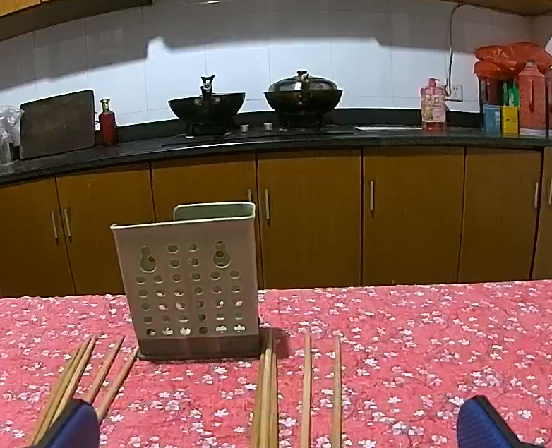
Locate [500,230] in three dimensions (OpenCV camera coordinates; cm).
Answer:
(92.6, 0.3, 162.5)

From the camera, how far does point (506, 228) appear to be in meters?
1.624

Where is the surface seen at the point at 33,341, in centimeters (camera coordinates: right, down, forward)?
(-29.4, 13.3, 45.0)

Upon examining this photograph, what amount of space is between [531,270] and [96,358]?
71.90 inches

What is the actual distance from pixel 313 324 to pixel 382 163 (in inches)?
46.15

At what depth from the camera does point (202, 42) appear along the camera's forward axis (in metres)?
1.935

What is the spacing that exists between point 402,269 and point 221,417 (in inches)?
56.09

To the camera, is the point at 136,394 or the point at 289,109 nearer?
the point at 136,394

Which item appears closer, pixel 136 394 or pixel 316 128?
pixel 136 394

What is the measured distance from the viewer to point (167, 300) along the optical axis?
40.0cm

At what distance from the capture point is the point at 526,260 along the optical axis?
166.3 centimetres

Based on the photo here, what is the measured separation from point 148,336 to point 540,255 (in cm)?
179.8

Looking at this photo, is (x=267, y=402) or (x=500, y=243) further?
(x=500, y=243)

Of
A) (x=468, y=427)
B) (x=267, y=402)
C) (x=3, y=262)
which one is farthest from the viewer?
(x=3, y=262)

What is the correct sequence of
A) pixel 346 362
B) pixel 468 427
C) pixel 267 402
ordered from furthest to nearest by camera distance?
pixel 346 362 > pixel 267 402 > pixel 468 427

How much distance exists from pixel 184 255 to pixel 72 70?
6.463 ft

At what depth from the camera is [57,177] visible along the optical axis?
4.853 feet

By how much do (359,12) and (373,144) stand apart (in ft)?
2.842

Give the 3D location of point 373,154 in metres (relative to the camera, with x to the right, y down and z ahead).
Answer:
(0.349, -0.256, 1.536)

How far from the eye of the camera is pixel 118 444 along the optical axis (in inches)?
11.40

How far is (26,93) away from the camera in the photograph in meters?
1.919

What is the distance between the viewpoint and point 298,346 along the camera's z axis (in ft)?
1.420

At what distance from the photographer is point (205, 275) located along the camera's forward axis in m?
0.393
